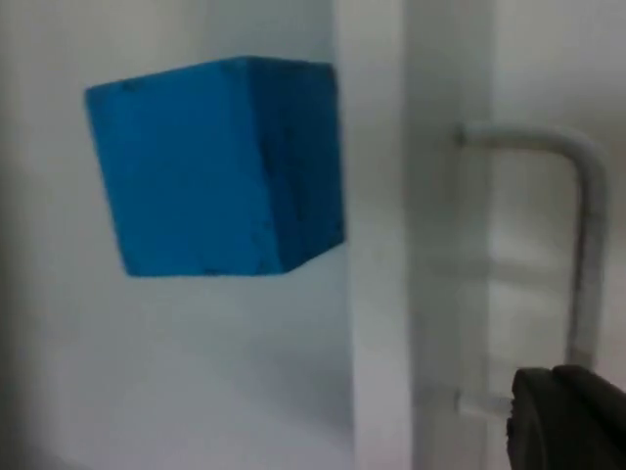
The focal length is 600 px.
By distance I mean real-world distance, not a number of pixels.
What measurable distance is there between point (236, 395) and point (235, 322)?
0.099ft

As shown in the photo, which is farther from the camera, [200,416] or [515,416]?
[200,416]

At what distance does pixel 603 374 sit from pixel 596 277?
0.03 meters

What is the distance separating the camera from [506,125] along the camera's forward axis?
0.16 m

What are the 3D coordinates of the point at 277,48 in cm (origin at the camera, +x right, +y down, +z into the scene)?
(-1.3, -6.5, 19.7)

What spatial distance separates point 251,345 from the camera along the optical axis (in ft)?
0.75

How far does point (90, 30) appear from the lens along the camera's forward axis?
235 mm

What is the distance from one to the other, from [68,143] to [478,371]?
17.4 cm

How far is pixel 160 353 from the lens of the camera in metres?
0.25

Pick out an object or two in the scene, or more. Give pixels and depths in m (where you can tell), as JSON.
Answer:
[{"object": "blue block", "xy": [220, 166]}, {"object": "bent white handle", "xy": [582, 246], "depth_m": 0.156}]

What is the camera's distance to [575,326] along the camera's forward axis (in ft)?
0.53

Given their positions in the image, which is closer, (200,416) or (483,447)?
(483,447)

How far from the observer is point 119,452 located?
0.28 m

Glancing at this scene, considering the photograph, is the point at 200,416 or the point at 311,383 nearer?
the point at 311,383

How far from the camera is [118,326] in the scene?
0.847 feet

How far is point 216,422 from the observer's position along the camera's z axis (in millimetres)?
246

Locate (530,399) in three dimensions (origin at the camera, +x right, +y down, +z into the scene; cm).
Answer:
(3.7, 2.7, 10.5)
